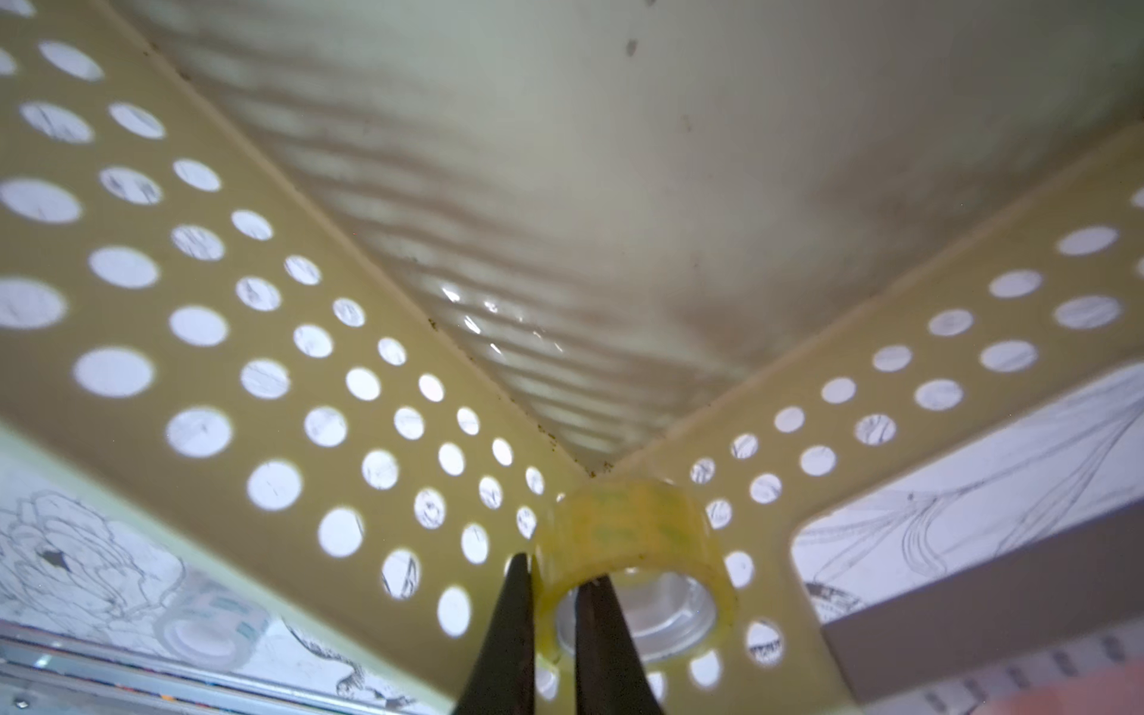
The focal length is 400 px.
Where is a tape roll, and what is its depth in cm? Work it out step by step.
Location: (212, 627)
Edges: (171, 604), (252, 652)
Span in the image = √((252 - 171)² + (652 - 604)²) = 94 px
True span ≈ 4.9 cm
Depth = focal length × true span / span in the image = 400 × 4.9 / 94 = 20.9 cm
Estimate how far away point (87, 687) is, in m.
0.265
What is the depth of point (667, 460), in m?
0.153
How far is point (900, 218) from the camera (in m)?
0.108
